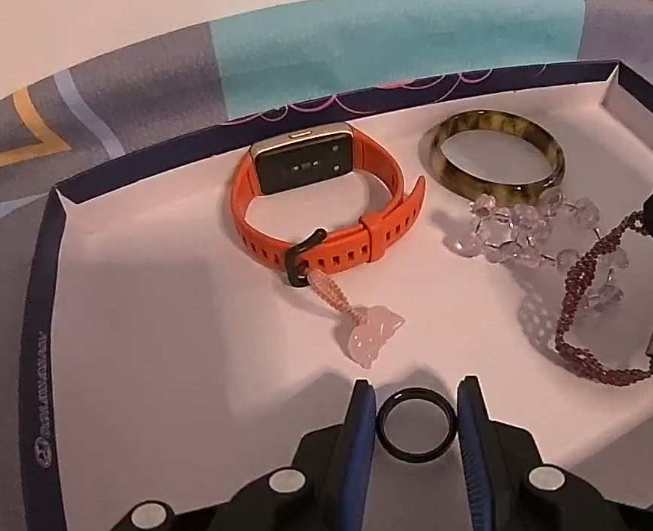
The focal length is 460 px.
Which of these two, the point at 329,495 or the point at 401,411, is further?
the point at 401,411

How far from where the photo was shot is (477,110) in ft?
0.68

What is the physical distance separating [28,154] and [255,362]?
20.4cm

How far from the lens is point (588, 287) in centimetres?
13.9

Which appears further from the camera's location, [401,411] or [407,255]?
[407,255]

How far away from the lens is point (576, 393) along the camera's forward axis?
125mm

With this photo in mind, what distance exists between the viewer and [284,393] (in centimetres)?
13.6

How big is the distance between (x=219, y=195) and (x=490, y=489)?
15.8 cm

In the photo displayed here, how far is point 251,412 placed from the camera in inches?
5.25

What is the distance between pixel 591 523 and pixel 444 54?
0.27 m

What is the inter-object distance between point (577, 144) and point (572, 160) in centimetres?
1.5

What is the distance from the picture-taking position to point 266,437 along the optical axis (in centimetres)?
12.8

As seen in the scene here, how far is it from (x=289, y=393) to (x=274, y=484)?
2.31 inches

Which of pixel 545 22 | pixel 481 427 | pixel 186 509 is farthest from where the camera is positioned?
pixel 545 22

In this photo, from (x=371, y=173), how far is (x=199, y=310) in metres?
0.09

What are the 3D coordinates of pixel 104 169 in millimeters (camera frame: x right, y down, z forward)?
(-95, -40, 175)

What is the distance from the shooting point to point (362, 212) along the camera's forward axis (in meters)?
0.18

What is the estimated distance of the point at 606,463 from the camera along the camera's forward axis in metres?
0.11

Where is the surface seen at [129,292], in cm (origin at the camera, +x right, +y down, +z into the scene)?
(-7.6, 1.0, 16.6)

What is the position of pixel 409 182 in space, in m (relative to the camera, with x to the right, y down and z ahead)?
(0.034, -0.035, 0.189)

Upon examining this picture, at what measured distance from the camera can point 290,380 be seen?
139mm

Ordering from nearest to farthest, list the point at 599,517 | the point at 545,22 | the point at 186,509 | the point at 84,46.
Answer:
the point at 599,517 < the point at 186,509 < the point at 84,46 < the point at 545,22

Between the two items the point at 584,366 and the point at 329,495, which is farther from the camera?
the point at 584,366
